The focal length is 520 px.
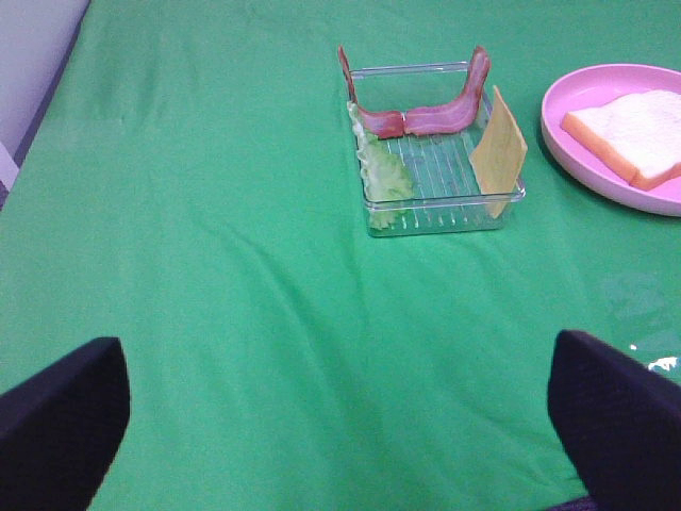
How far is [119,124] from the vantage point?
1.866 ft

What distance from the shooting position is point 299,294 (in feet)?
1.40

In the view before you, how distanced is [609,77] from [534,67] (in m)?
0.08

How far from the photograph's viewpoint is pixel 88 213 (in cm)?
48.6

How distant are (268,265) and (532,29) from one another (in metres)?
0.48

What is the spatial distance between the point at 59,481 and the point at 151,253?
379 mm

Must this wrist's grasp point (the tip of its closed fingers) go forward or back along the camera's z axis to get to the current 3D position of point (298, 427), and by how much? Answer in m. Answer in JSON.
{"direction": "forward", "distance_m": 0.236}

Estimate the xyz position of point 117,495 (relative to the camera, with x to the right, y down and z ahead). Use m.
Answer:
(-0.138, 0.164, 0.331)

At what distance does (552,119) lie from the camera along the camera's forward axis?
540 millimetres

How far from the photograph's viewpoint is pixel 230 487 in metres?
0.33

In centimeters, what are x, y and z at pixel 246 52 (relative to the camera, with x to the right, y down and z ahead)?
(-11.5, -22.3, 65.6)

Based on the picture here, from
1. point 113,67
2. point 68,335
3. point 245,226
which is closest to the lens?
point 68,335

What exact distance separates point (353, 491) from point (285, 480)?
0.04 metres

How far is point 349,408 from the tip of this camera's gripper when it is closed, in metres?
0.26

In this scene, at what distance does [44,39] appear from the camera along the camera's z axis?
63.4 centimetres

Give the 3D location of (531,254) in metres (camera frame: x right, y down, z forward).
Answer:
(0.164, 0.020, 0.448)

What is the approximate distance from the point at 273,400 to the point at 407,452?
96mm

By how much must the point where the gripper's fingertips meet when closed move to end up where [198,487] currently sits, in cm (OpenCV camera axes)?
(-8.8, 12.9, 21.3)

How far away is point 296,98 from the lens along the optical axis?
1.952ft

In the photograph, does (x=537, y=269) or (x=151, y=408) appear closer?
(x=151, y=408)

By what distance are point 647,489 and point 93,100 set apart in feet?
2.08

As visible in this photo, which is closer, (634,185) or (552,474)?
(552,474)

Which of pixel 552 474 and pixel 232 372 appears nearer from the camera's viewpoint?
pixel 552 474

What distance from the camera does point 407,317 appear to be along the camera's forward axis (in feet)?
1.35

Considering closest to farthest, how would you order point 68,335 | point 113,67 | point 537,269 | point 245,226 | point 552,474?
point 552,474 → point 68,335 → point 537,269 → point 245,226 → point 113,67

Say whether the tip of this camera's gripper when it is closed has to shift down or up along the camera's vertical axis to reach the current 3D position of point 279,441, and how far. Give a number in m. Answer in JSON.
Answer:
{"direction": "down", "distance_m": 0.107}

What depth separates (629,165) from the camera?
1.585 ft
